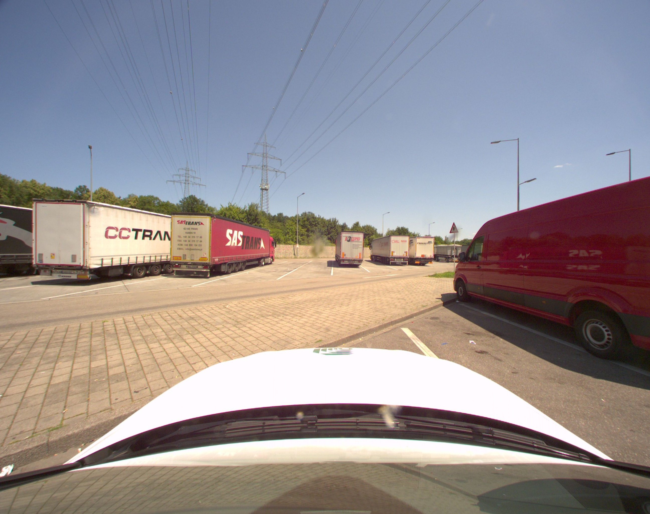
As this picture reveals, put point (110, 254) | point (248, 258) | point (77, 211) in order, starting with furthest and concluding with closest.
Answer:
point (248, 258) → point (110, 254) → point (77, 211)

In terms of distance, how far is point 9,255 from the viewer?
534 inches

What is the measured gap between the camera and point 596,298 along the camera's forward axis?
3.60m

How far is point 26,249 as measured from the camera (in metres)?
14.2

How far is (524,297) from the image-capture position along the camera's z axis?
5.09 m

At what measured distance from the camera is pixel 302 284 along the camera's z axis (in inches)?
499

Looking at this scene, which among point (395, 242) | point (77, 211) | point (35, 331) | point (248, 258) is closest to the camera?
point (35, 331)

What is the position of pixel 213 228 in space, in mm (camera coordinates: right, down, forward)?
(-7314, -1693, 15271)

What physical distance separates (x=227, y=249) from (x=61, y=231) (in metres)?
7.94

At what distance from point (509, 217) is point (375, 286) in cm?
574

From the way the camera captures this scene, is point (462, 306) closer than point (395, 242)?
Yes

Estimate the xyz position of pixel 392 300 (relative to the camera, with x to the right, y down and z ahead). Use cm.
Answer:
(197, 138, 756)

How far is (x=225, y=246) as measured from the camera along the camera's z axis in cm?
1702

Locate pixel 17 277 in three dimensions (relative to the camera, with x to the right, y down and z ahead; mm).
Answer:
(-17895, 1265, 13948)

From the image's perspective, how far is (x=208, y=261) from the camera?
15107 millimetres

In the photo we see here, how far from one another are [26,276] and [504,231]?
2428 centimetres

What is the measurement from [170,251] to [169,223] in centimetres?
321

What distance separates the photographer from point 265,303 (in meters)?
6.98

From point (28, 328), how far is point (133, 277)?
10857 mm

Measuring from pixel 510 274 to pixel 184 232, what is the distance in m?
16.3

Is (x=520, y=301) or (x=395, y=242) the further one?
(x=395, y=242)

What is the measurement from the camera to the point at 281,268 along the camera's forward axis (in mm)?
23662
